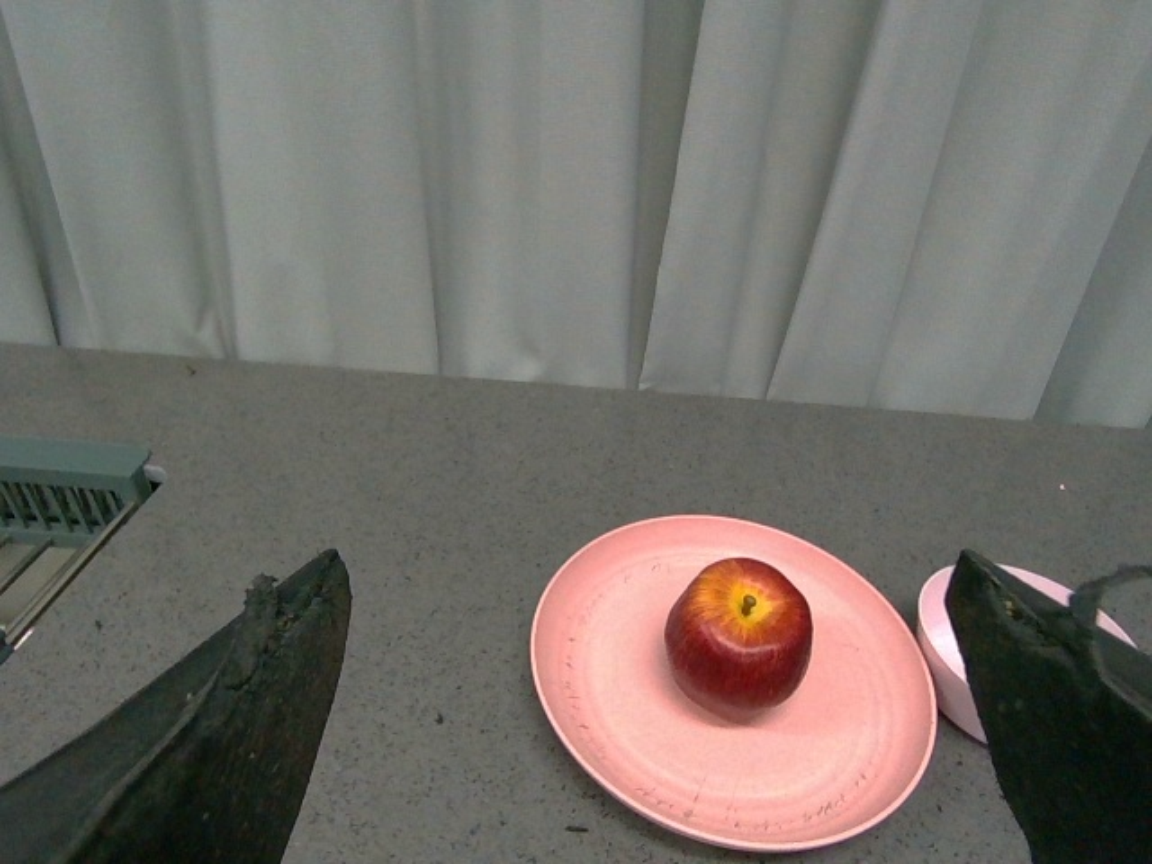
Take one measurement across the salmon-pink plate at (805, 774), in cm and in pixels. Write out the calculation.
Physical size ~ 22.5 cm
Opposite edges: (534, 617), (930, 749)
Apparent size = sqrt((930 - 534)**2 + (749 - 617)**2) = 417 px
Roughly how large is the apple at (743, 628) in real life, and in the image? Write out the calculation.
Physical size ~ 8.4 cm
Opposite edges: (705, 705), (775, 567)
Apparent size = sqrt((775 - 705)**2 + (705 - 567)**2) = 155 px
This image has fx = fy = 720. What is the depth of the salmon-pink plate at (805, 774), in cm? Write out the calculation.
Depth = focal length * physical size / apparent size = 720 * 22.5 / 417 = 38.8 cm
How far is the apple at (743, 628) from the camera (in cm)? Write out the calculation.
Depth = focal length * physical size / apparent size = 720 * 8.4 / 155 = 39.0 cm
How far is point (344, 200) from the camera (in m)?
0.646
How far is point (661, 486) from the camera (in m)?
0.592
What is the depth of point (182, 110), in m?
0.626
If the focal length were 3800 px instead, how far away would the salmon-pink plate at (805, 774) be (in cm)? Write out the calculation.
Depth = focal length * physical size / apparent size = 3800 * 22.5 / 417 = 205.0 cm
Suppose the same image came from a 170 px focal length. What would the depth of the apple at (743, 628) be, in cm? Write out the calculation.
Depth = focal length * physical size / apparent size = 170 * 8.4 / 155 = 9.2 cm
